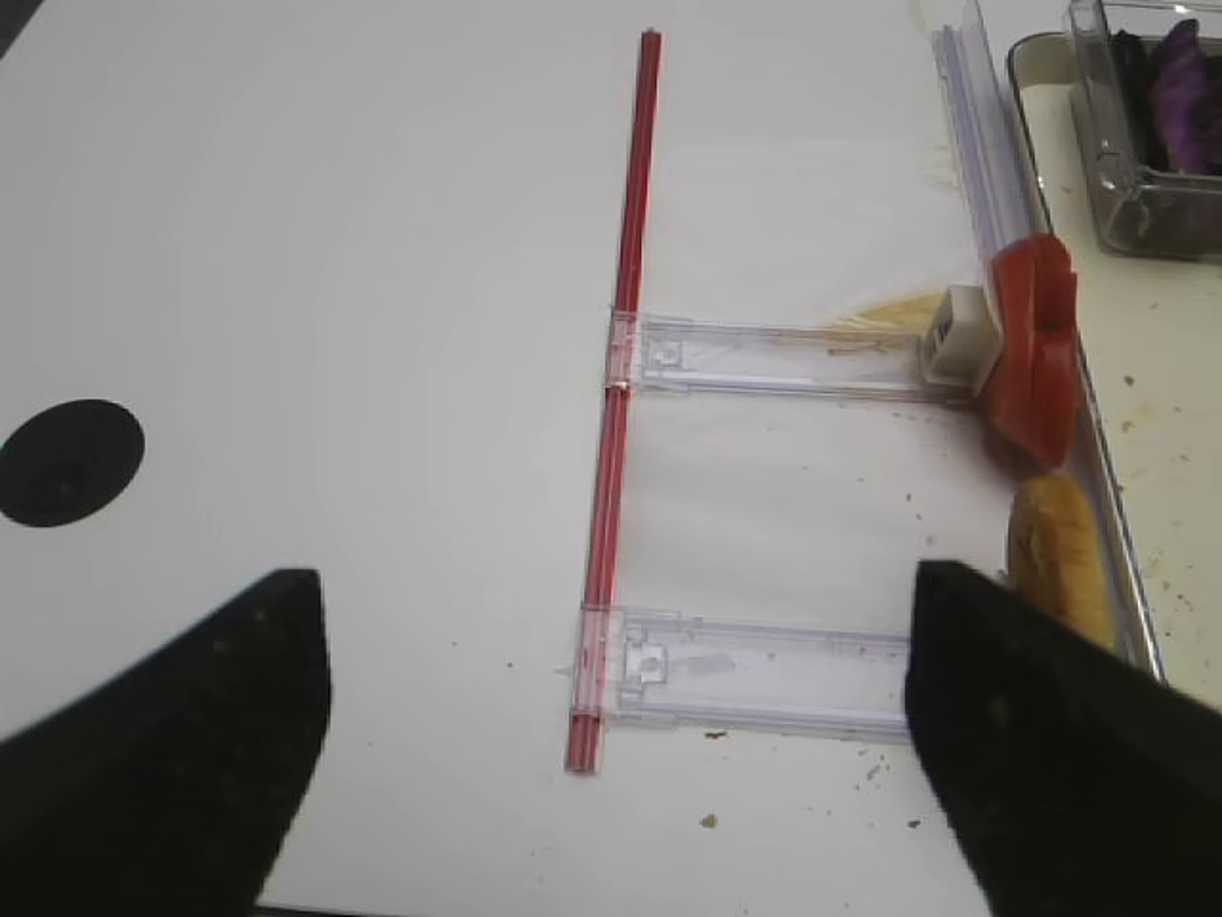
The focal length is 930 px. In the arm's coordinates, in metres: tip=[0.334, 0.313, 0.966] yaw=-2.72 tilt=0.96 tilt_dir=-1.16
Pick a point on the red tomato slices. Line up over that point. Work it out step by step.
Red tomato slices: at (1032, 342)
Where the gripper would land: (599, 870)
Error right in the picture: about 0.155 m
Error up in the picture: about 0.164 m
Picture right, in the arm's axes = (cos(yaw), sin(yaw)) = (cos(-2.72), sin(-2.72)) = (-0.912, -0.409)
Picture up, in the arm's axes = (-sin(yaw), cos(yaw)) = (0.409, -0.912)
Move = error right * picture right + error up * picture up = 0.155 * (-0.912, -0.409) + 0.164 * (0.409, -0.912) = (-0.074, -0.213) m
Goal = tip + move = (0.334, 0.313) + (-0.074, -0.213) = (0.260, 0.100) m
Length of the move = sqrt((-0.074)^2 + (-0.213)^2) = 0.225 m
Lined up to begin with (within 0.02 m)? 0.225 >= 0.02, so no
